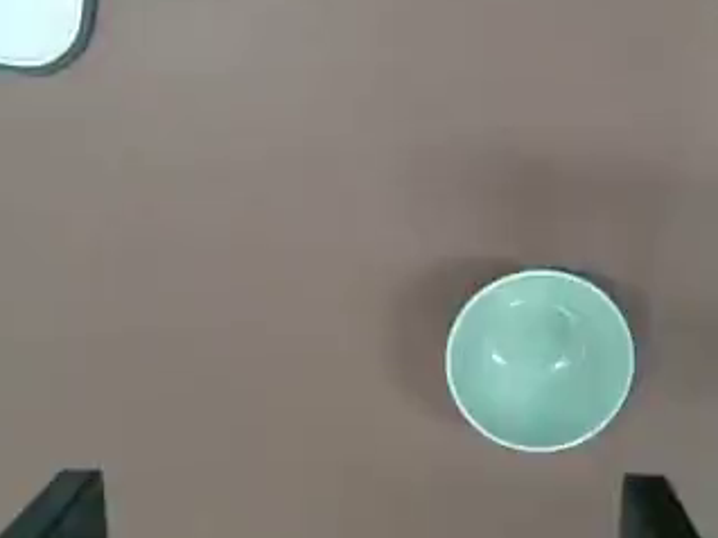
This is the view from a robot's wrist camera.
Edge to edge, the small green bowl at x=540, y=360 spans 123 mm.
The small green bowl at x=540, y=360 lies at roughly 598 mm from the camera.
